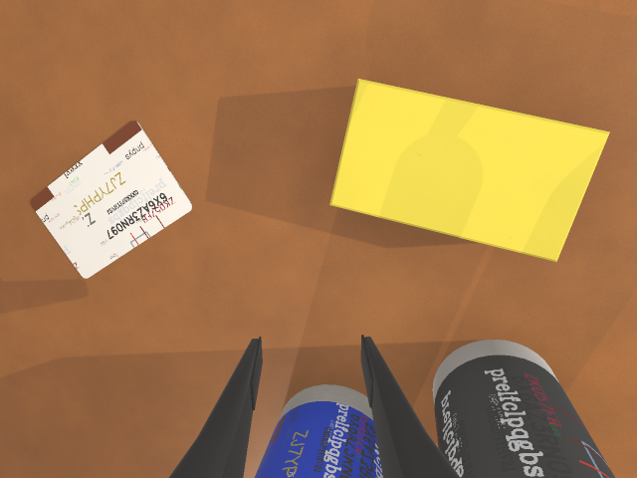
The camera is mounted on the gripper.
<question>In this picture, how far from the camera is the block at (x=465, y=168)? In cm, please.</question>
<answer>Approximately 16.3 centimetres.</answer>
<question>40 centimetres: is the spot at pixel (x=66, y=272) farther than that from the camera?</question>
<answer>No.</answer>
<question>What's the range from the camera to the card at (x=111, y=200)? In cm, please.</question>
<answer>Approximately 23.3 centimetres.</answer>
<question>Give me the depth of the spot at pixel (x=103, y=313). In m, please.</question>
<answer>Approximately 0.255 metres.</answer>
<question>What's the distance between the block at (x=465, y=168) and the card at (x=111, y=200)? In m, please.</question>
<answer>Approximately 0.183 metres.</answer>
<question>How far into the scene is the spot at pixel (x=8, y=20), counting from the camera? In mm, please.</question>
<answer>Approximately 217 millimetres.</answer>
